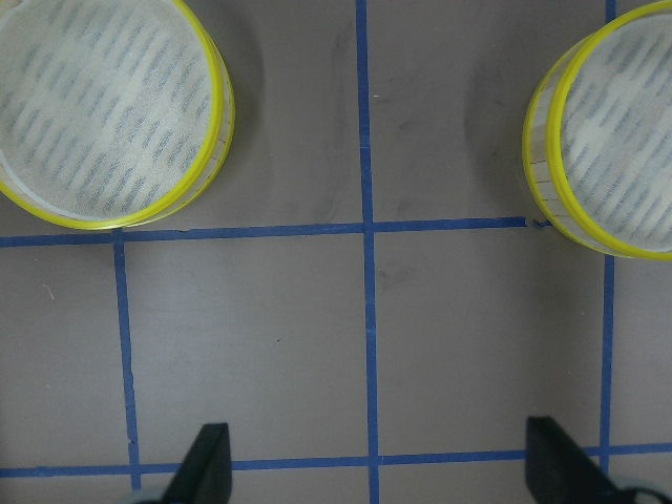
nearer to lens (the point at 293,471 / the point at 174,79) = The point at 174,79
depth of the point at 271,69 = 45.7 centimeters
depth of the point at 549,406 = 49.2 centimeters
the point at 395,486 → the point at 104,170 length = 42.0 centimeters
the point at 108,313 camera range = 47.9 centimeters
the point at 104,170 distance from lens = 43.8 centimeters
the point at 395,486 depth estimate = 50.0 centimeters
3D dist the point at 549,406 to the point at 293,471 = 27.0 centimeters
